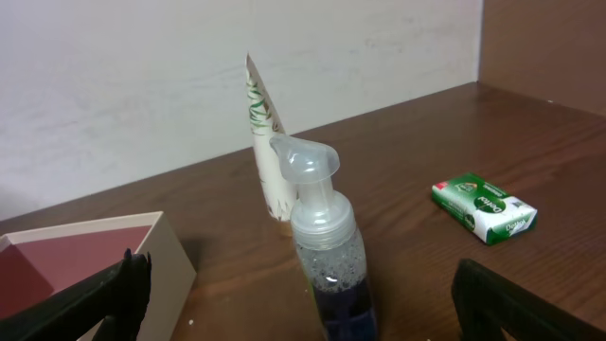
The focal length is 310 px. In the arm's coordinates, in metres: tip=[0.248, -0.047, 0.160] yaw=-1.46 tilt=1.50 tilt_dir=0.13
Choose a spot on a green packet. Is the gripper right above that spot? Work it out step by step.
Green packet: at (490, 212)
Going straight down, the gripper lands: below the picture
Offset right in the picture: about 0.155 m
Offset up in the picture: about 0.177 m
Picture right, in the arm's axes = (cos(yaw), sin(yaw)) = (cos(-1.46), sin(-1.46)) = (0.111, -0.994)
Picture up, in the arm's axes = (-sin(yaw), cos(yaw)) = (0.994, 0.111)
Move = offset right * picture right + offset up * picture up = 0.155 * (0.111, -0.994) + 0.177 * (0.994, 0.111) = (0.193, -0.134) m
New position = tip + move = (0.248, -0.047) + (0.193, -0.134) = (0.441, -0.181) m
Length of the move = sqrt(0.193^2 + (-0.134)^2) = 0.235 m
Lined up (within 0.02 m)? 0.235 >= 0.02, so no
